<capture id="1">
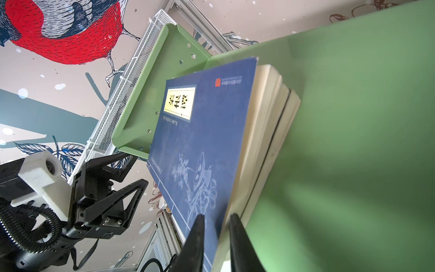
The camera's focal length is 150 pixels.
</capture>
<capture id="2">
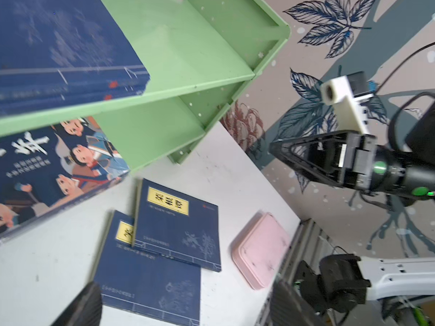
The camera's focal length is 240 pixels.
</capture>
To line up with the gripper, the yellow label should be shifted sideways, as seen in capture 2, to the right.
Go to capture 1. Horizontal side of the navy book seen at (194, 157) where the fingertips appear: right
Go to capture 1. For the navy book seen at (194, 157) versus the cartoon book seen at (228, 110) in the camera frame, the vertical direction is down.
